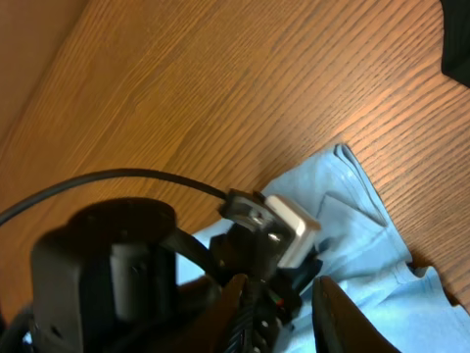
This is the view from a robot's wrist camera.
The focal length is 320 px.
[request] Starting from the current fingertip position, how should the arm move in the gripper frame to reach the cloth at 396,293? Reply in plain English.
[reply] That's 10.8 centimetres to the right, 15.6 centimetres down and 15.6 centimetres forward.
